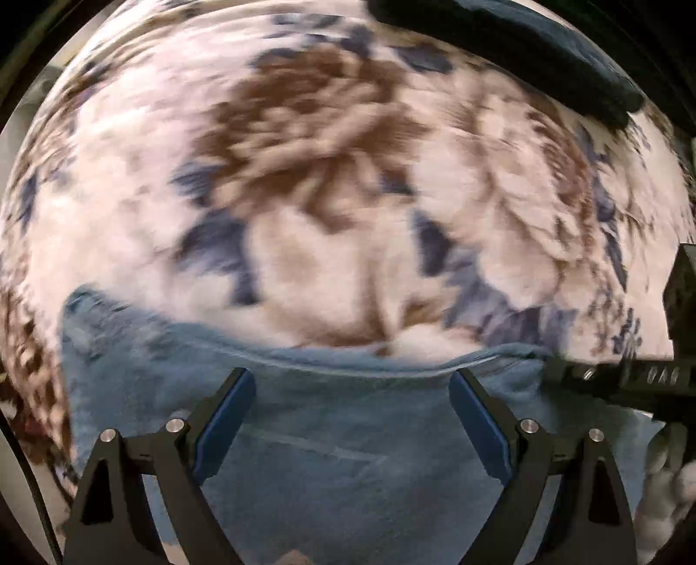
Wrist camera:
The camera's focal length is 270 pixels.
Give an estimate of the distance between the surface at <292, 449> and the surface at <418, 105>. Answer in cm.
Around 21.0 centimetres.

How far is the surface at <212, 374> from where the picture was taken in cm?
Estimated at 11.5 centimetres.

From the camera, how far is the surface at <304, 371> in cm?
The depth is 12.3 centimetres.

The surface at <304, 371> to the surface at <317, 161>, how far in cm?
That's roughly 10.8 centimetres.

I'm wondering how far the surface at <398, 267> is from the surface at <212, 374>. Answer in cm.
About 10.7 centimetres.

How far does the surface at <418, 105> lie from the point of view of this shot in cm?
13.1 centimetres.

Give the depth of the surface at <412, 463> relative to the camera. Answer in cm.
12.3 centimetres or so.

